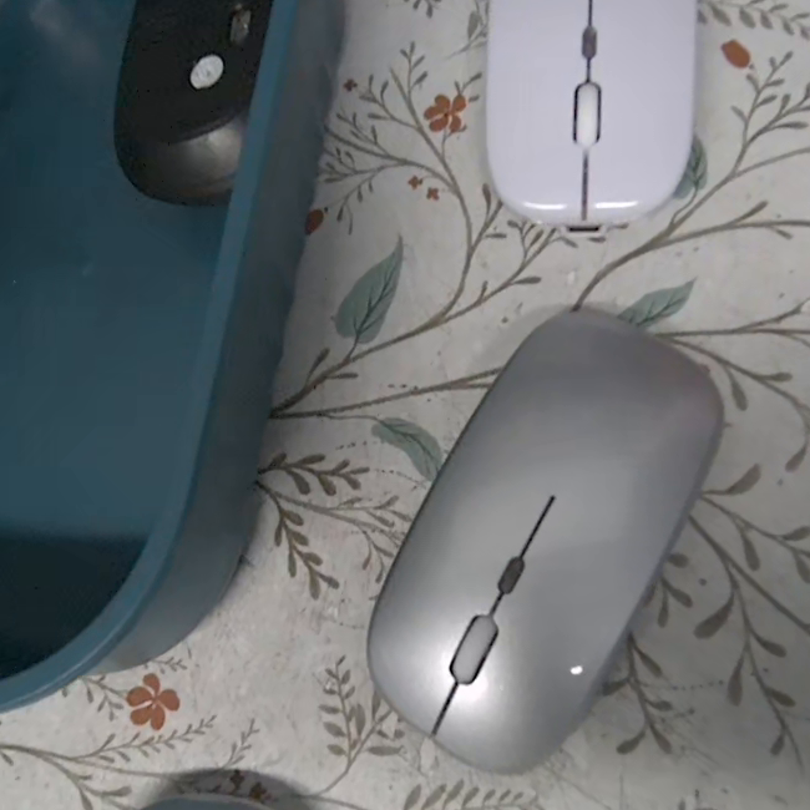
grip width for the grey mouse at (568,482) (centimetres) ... 5.6
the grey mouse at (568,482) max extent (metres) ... 0.108
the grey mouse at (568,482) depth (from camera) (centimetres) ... 19.8
